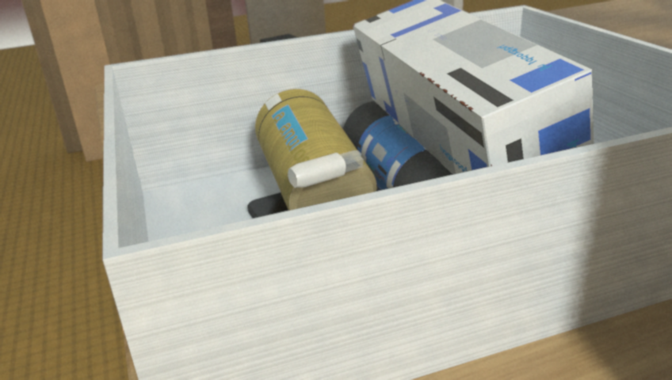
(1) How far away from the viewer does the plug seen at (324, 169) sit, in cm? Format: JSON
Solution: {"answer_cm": 39}
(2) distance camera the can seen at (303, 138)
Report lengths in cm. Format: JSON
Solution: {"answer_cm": 44}
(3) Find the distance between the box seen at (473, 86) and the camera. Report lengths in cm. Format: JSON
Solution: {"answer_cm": 36}
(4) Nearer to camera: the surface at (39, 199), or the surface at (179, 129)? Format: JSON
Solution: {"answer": "surface at (179, 129)"}
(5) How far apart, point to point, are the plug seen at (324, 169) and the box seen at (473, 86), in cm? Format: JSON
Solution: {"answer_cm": 11}
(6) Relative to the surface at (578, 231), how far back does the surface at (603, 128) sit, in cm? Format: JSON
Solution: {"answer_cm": 19}
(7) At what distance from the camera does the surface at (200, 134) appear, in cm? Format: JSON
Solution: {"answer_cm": 54}
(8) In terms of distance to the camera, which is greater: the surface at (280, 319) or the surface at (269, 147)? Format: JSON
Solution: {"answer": "surface at (269, 147)"}
